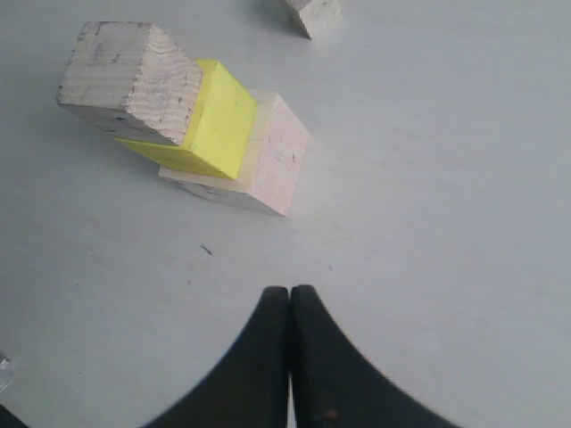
Point (58, 214) or point (539, 305), farther from camera?
=> point (58, 214)
Find the distance between point (260, 367) and the camera. Roughly is fine.
=> 8 centimeters
Point (53, 352) — depth? Roughly is fine.
=> 43 centimeters
How long would a straight line from point (58, 214) to point (164, 90) be? Roughly is fine.
=> 31 centimeters
Estimate how far from the lens point (171, 94) is. Roughly is fine.
=> 24 centimeters
